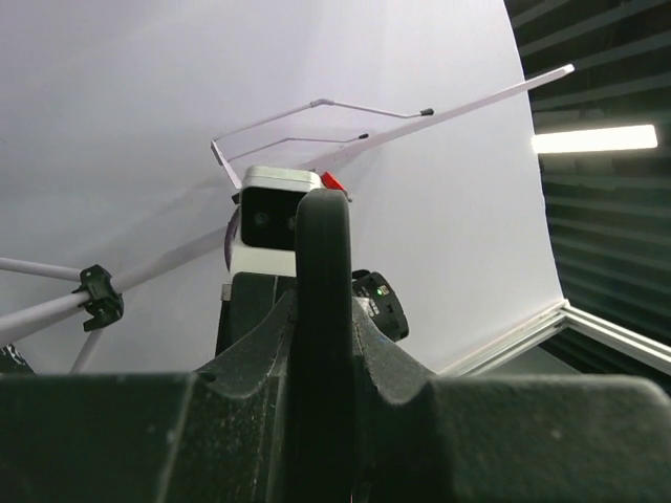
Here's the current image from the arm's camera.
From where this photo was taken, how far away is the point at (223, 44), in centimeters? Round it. Maybe 62 centimeters.
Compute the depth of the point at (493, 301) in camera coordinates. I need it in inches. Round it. 33 inches.
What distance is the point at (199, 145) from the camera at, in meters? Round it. Close to 0.64 meters.
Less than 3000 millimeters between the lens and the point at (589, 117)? yes
